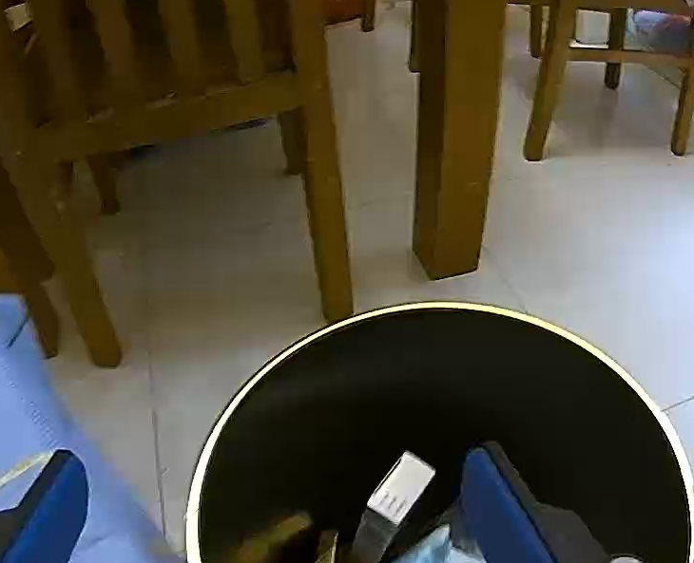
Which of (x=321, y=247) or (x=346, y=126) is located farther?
(x=346, y=126)

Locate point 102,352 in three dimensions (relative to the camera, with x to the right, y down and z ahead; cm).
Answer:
(-37.2, 10.8, 83.3)

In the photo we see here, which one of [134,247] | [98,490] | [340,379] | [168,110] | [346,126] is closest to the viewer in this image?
[98,490]

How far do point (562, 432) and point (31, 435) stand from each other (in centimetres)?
29.7

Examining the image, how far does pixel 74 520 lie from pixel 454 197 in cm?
82.3

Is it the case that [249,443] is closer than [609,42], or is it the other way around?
[249,443]

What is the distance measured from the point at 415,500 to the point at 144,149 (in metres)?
1.206

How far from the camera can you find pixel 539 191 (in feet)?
3.803

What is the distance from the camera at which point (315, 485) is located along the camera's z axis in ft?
1.153

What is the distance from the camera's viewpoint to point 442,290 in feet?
3.166

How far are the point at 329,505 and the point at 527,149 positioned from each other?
1.057 m

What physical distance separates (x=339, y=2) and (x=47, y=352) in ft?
5.198

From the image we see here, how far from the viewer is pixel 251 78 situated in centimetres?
62.0

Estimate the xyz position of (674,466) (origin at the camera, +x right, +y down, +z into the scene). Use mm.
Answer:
(171, 91, 255)

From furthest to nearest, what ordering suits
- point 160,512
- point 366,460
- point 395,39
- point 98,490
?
point 395,39, point 160,512, point 366,460, point 98,490

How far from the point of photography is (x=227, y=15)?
22.25 inches

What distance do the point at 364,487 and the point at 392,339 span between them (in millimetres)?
117

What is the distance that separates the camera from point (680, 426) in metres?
0.756

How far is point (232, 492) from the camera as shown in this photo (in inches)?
10.87

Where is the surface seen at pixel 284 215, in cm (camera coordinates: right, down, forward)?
(-11.9, -12.8, 111.9)

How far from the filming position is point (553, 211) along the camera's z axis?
1.115m

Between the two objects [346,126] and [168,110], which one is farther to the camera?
[346,126]

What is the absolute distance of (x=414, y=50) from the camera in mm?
1561
